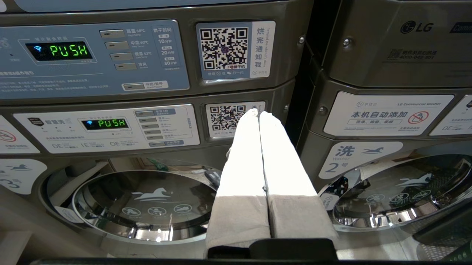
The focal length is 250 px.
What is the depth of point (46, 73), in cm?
32.6
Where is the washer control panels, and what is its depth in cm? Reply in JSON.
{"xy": [103, 125], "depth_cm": 41.4}
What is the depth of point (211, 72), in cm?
35.2
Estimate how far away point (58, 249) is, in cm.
97.5
